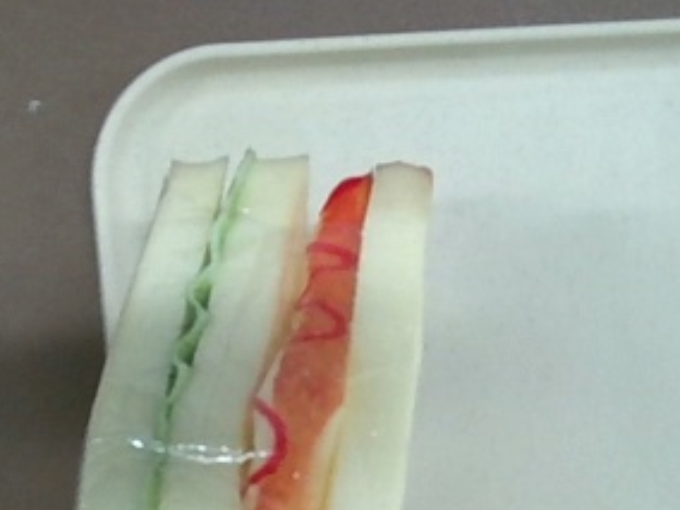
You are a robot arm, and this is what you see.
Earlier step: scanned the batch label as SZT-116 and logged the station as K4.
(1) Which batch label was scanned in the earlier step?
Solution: The batch label scanned was SZT-116.
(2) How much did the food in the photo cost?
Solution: Can't tell from the photo.
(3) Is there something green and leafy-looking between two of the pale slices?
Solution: Yes, there is.
(4) What's the z-distance of point [173, 214] from the camera? Tell me briefly.
Solution: Roughly 15.0 cm from the viewpoint.
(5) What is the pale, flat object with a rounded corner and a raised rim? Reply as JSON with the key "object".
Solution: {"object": "tray"}
